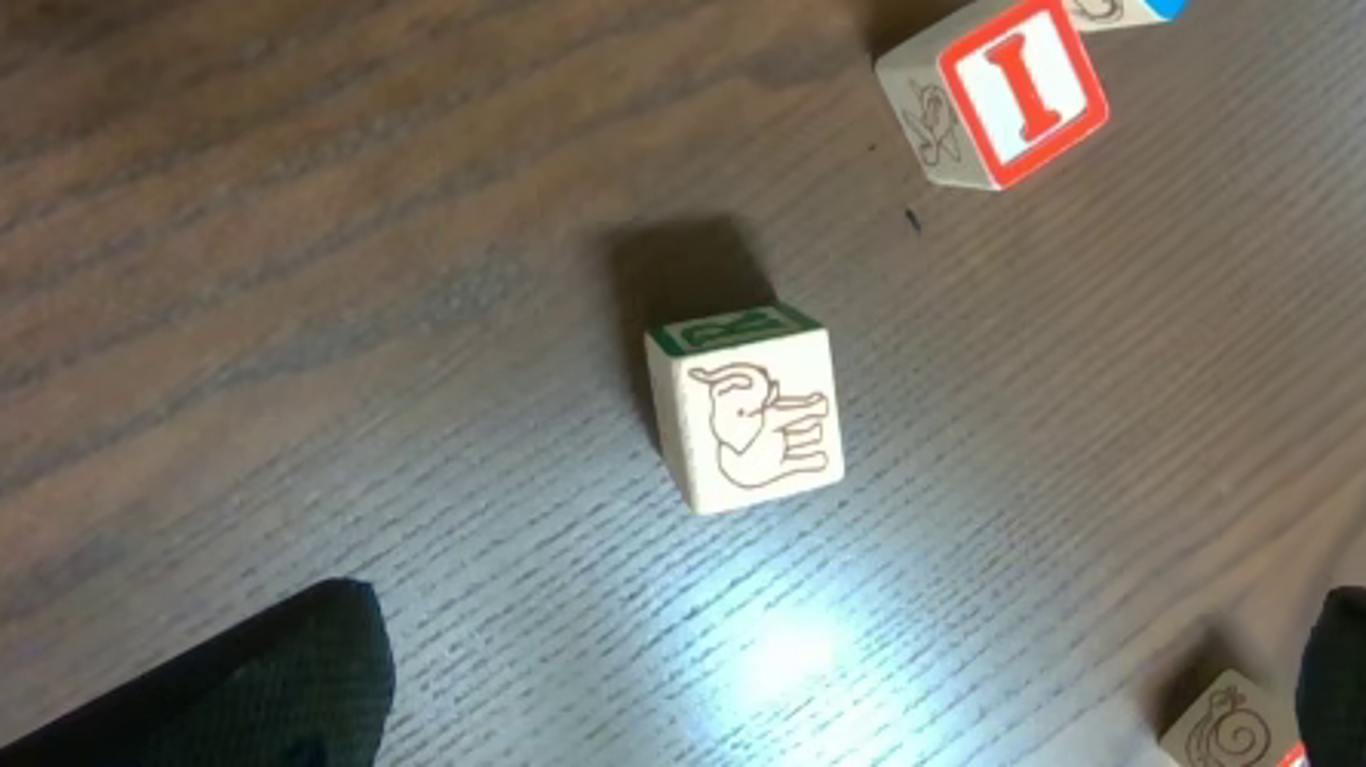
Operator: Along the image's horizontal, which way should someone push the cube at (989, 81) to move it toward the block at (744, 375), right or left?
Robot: left
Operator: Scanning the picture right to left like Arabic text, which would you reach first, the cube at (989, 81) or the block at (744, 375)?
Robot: the cube
